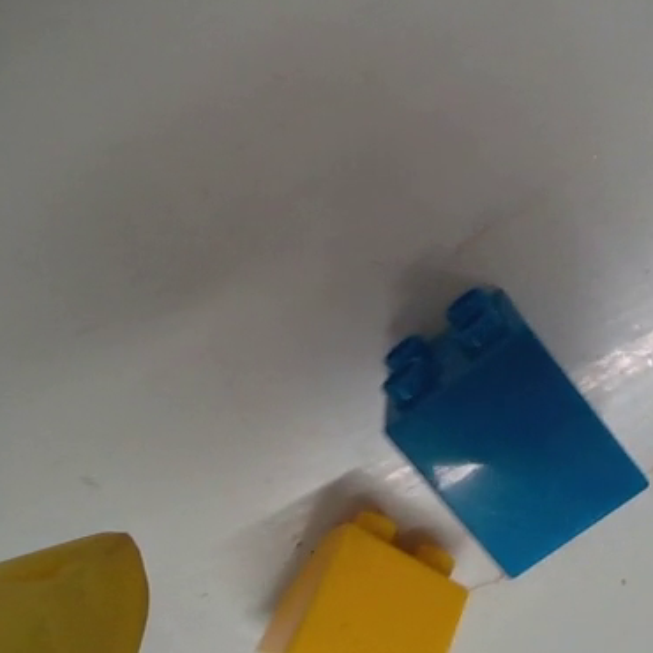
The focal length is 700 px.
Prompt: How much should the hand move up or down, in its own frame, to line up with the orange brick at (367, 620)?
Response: Down 0.046 m.

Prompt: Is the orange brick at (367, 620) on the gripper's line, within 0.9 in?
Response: No.

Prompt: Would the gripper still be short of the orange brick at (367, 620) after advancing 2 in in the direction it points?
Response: No.

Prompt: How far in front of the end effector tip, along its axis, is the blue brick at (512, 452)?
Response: 0.031 m.

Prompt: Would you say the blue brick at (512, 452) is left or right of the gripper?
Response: Right.

